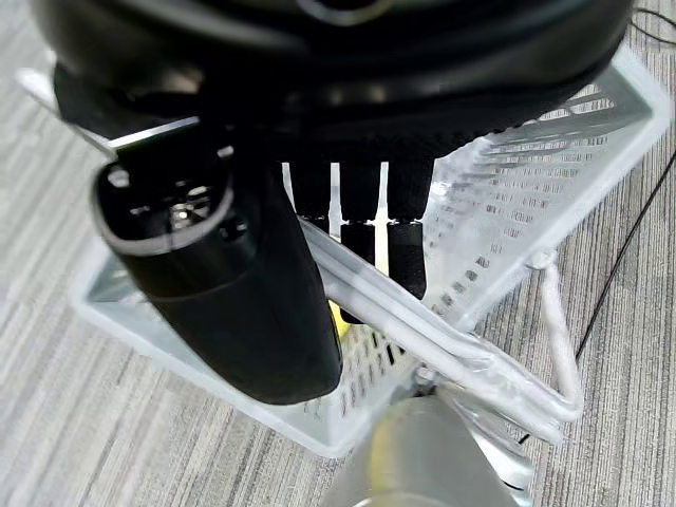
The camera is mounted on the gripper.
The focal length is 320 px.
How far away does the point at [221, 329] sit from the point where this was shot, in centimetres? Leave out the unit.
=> 6.3
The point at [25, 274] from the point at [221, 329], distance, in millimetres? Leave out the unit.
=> 1186
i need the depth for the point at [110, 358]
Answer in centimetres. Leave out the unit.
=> 73.1
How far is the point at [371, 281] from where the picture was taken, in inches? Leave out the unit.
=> 4.1
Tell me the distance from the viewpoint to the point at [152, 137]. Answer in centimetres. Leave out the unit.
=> 5.3
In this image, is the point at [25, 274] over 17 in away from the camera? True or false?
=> true
